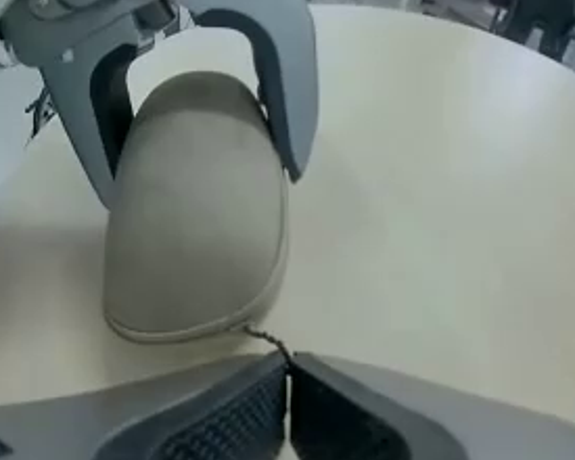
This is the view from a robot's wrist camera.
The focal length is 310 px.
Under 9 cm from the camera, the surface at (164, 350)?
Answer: No
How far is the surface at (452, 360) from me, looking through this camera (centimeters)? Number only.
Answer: 14.0
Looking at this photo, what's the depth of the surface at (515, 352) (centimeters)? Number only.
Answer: 14.2
